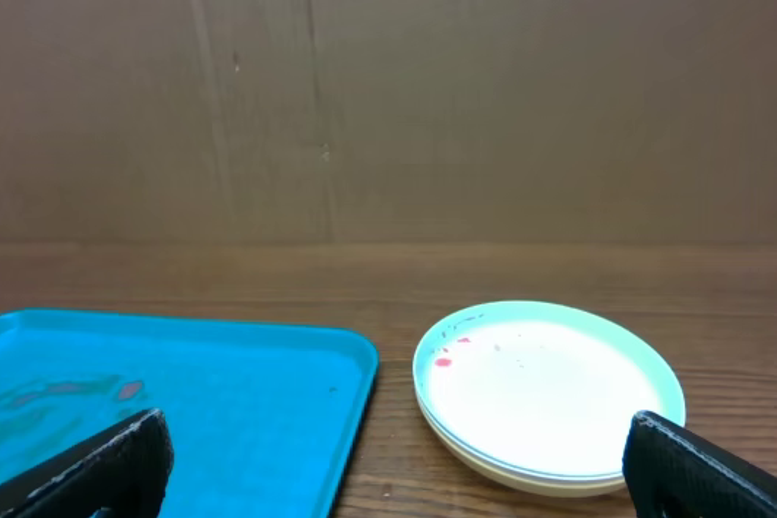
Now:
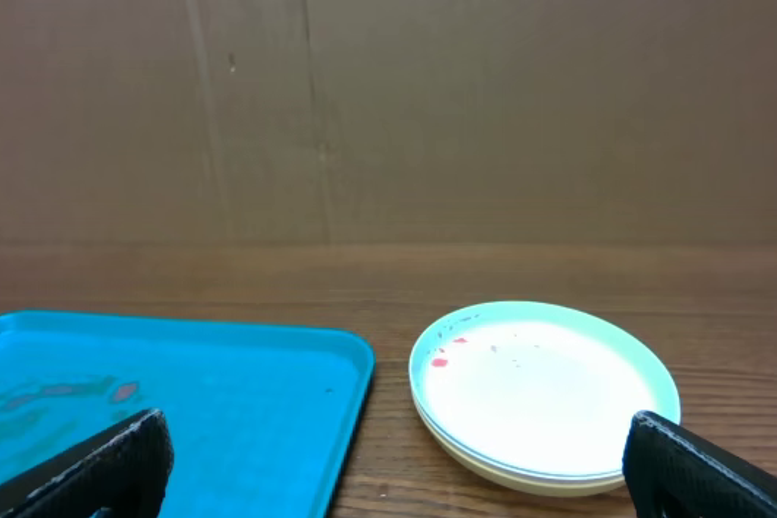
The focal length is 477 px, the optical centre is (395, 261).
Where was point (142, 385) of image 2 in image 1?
[147, 384]
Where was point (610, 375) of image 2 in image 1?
[615, 375]
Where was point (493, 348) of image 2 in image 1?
[497, 348]
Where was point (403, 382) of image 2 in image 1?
[406, 382]
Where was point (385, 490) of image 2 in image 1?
[389, 490]
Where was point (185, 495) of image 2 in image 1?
[188, 494]
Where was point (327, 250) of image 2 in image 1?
[330, 250]
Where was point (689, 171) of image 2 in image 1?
[694, 171]
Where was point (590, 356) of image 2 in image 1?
[594, 356]
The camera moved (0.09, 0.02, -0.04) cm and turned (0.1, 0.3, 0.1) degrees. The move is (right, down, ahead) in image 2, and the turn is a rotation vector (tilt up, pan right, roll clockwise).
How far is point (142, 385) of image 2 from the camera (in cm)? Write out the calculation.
Match in image 1: (147, 384)
Lens distortion: small
Corrected for the turn = (147, 384) rotated by (-0.1, -0.3, -0.1) degrees = (144, 386)
Disparity in x = 144 - 142 = 2 px, too small to triangulate
Depth by eye ≈ 39.4 cm
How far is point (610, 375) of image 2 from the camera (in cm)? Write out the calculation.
Match in image 1: (615, 375)
Lens distortion: small
Corrected for the turn = (615, 375) rotated by (-0.1, -0.3, -0.1) degrees = (612, 375)
Disparity in x = 612 - 610 = 2 px, too small to triangulate
Depth by eye ≈ 37.2 cm
